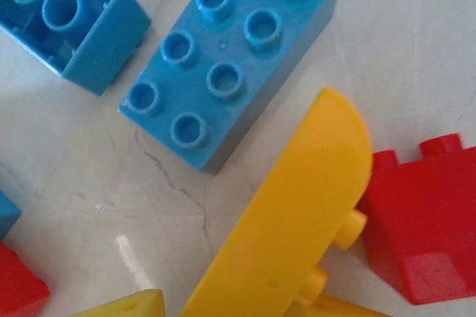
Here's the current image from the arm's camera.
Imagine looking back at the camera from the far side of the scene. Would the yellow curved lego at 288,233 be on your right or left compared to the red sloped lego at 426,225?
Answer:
right
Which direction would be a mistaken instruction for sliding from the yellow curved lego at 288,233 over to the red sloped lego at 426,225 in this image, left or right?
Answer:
left
